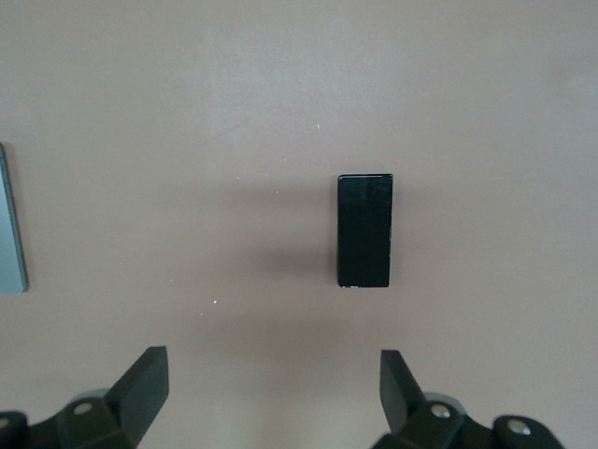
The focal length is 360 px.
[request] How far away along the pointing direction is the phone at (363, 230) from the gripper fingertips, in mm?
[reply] Around 324 mm forward.
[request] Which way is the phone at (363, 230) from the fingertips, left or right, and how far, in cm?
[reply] 10 cm right, approximately.
